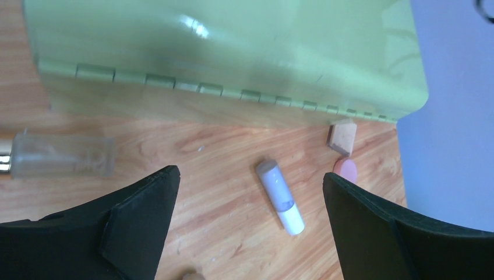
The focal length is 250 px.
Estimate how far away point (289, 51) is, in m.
0.126
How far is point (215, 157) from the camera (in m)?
0.322
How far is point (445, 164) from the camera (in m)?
0.629
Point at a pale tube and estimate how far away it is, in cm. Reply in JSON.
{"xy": [268, 170], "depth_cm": 34.0}
